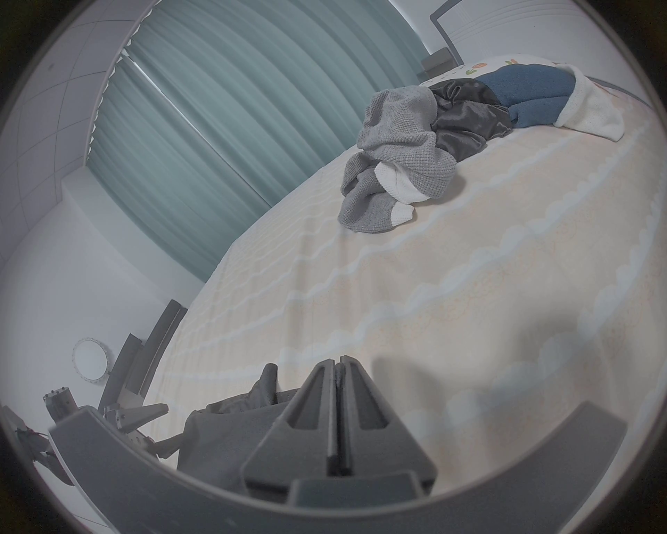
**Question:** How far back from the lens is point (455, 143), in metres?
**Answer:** 0.185

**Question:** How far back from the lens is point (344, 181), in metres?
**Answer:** 0.298

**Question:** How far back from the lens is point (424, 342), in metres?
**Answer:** 0.100

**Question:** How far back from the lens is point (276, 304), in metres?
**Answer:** 0.245

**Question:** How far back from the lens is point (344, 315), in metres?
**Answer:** 0.156

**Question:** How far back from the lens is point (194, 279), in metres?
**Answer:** 2.095

